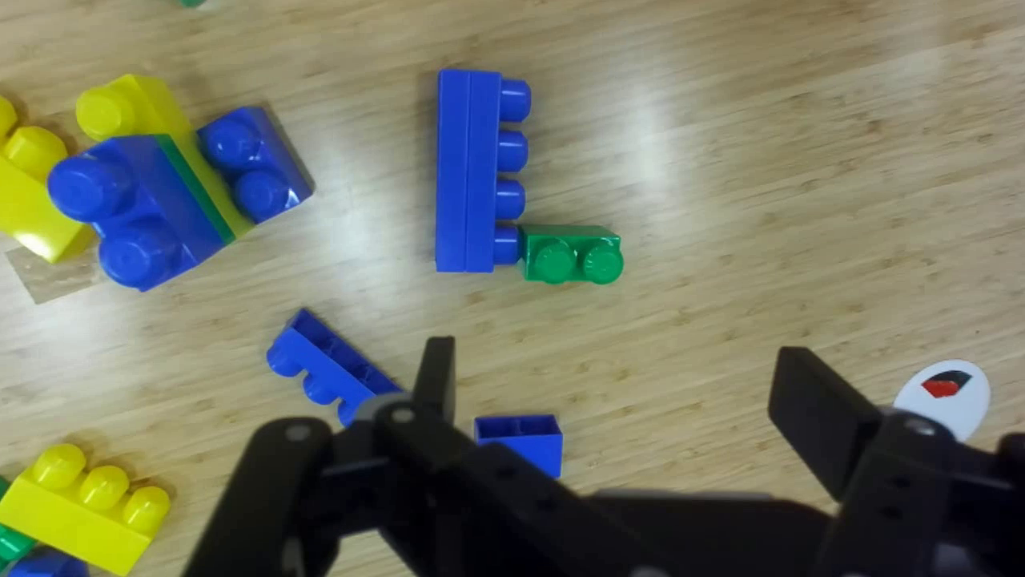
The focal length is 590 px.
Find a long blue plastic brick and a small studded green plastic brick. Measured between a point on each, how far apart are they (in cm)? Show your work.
Long blue plastic brick: at (307, 349), depth: about 38.9 cm
Small studded green plastic brick: at (567, 253), depth: about 37.2 cm
Difference across the image: about 18.1 cm
Depth difference = 38.9 - 37.2 = 1.7 cm
Straight-line distance = sqrt(difference across the image^2 + depth difference^2) = sqrt(18.1^2 + 1.7^2) = 18.2 cm
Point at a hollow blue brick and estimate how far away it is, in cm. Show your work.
Position in the image: (482, 98)
Edge pixels: (480, 272), (484, 72)
Span in pixels = sqrt((484 - 480)^2 + (272 - 72)^2) = 200 px
True span: about 12.5 cm
Distance = focal length * true span / span in pixels = 590 * 12.5 / 200 = 36.9 cm
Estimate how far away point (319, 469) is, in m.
0.101
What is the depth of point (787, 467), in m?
0.505
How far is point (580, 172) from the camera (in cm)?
41.2
